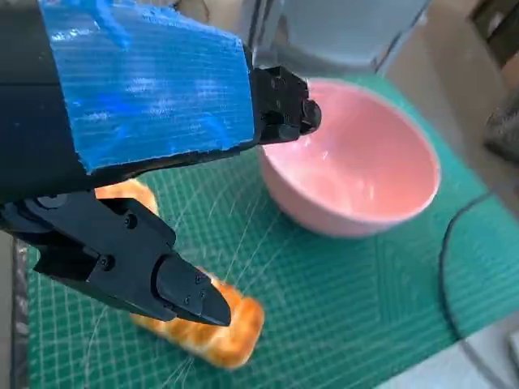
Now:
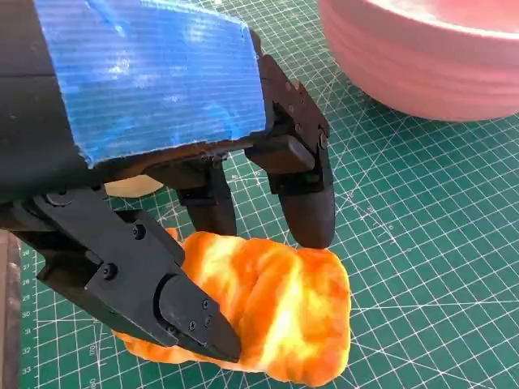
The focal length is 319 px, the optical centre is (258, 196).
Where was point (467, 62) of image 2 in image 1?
[326, 216]
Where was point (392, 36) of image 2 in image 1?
[292, 193]
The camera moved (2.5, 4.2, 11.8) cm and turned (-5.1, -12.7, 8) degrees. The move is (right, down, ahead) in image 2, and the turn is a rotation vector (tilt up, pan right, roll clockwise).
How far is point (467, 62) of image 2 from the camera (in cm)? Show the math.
In image 1: (326, 216)
Lens distortion: small
With the camera's turn undone = (326, 216) rotated by (5.1, 12.7, -8) degrees = (405, 172)
Parallax in y = 172 - 62 = 110 px
Pixels from centre = 172 - 196 = -24 px
Depth = (focal length * move down - pixels from centre * move ahead) / parallax = (319 * 4.2 - (-24) * 11.8) / 110 = (1339.8 - (-283.2)) / 110 = 1623 / 110 = 14.8 cm
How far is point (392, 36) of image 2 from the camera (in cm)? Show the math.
In image 1: (292, 193)
Lens distortion: small
With the camera's turn undone = (292, 193) rotated by (5.1, 12.7, -8) degrees = (364, 153)
Parallax in y = 153 - 36 = 117 px
Pixels from centre = 153 - 196 = -43 px
Depth = (focal length * move down - pixels from centre * move ahead) / parallax = (319 * 4.2 - (-43) * 11.8) / 117 = (1339.8 - (-507.4)) / 117 = 1847.2 / 117 = 15.8 cm
